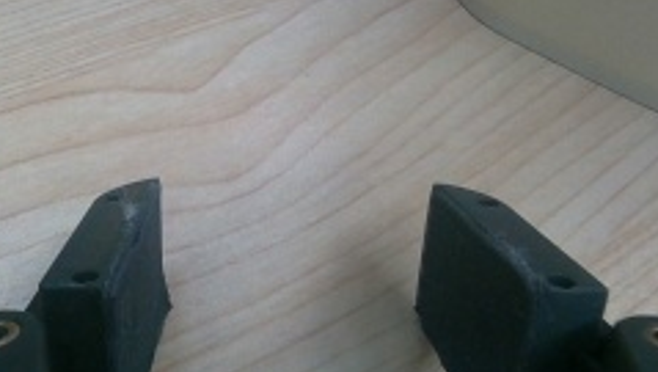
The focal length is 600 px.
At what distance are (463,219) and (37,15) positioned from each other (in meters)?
0.110

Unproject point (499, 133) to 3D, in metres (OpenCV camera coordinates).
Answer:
(0.037, -0.011, 0.140)

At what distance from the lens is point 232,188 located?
0.119m

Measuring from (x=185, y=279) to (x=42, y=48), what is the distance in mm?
67

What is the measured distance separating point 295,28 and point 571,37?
0.207ft

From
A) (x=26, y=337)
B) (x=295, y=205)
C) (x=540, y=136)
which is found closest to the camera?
(x=26, y=337)

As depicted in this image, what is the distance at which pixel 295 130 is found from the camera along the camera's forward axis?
0.130 meters

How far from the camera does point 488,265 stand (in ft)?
0.263

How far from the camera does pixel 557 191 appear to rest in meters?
0.134

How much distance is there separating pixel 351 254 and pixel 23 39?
3.50 inches

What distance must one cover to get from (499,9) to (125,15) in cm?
9.0

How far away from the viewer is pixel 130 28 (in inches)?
5.42

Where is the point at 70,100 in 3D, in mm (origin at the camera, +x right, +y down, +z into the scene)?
(-56, -19, 124)

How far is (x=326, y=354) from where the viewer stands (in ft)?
0.344

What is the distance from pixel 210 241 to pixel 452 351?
4.8 cm

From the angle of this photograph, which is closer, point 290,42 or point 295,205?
point 295,205

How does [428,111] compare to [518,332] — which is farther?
[428,111]

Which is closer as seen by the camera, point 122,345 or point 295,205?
point 122,345

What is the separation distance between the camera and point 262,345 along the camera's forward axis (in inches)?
4.06

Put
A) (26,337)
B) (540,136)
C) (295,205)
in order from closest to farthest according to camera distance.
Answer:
(26,337) < (295,205) < (540,136)

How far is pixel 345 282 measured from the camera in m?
0.113

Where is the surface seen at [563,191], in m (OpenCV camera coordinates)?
(0.048, 0.001, 0.134)

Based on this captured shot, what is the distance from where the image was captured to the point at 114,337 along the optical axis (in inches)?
2.61
